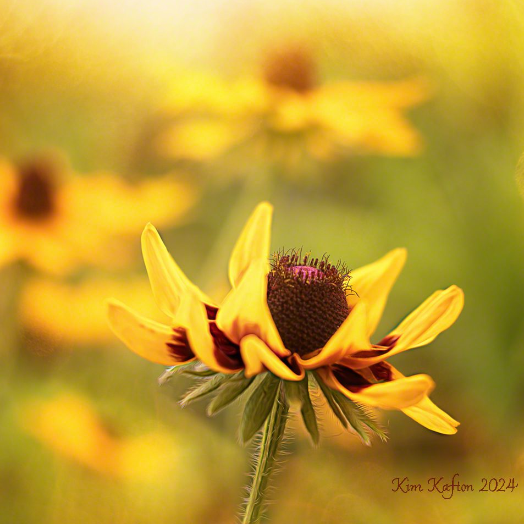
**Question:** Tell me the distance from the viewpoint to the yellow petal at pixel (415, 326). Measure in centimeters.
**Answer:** 17.4

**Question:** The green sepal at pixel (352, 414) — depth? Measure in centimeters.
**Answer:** 15.7

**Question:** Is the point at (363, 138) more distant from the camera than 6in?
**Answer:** yes

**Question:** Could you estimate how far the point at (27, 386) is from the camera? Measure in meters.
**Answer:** 0.214

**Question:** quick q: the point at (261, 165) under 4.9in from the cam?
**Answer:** no

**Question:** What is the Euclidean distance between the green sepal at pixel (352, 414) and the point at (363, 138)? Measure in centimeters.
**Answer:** 8.9

